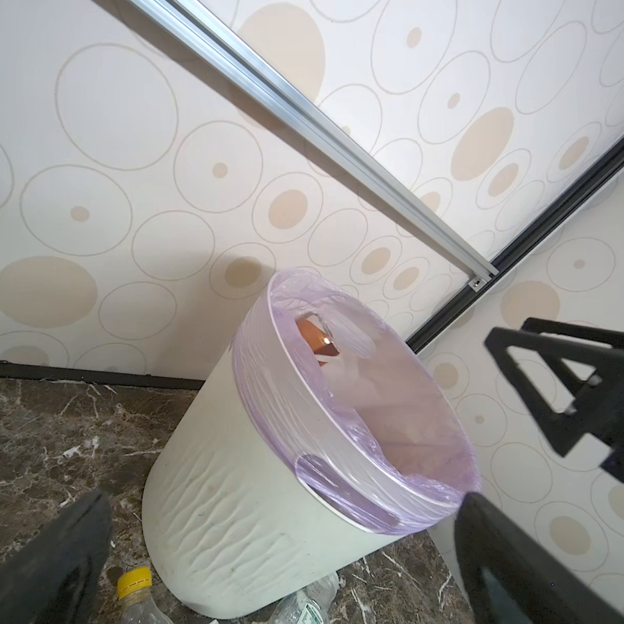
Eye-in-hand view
Prompt: In tool terms, how much left/right and up/down until the tool tip points at the bottle at column 128, row 590?
Options: left: 14 cm and down: 27 cm | right: 14 cm and up: 27 cm | right: 14 cm and down: 27 cm | left: 14 cm and up: 27 cm
Response: left: 14 cm and down: 27 cm

Prompt: Left or right of the claw is the bin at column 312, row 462?
Options: right | left
Response: right

Prompt: Give the depth of the bottle at column 128, row 590 relative to the camera.
Options: 32 cm | 56 cm | 98 cm | 170 cm
Response: 32 cm

Prompt: Forward distance along the gripper's pointing direction, fingertips to the bin?
Options: 12 cm | 48 cm | 24 cm | 6 cm
Response: 12 cm

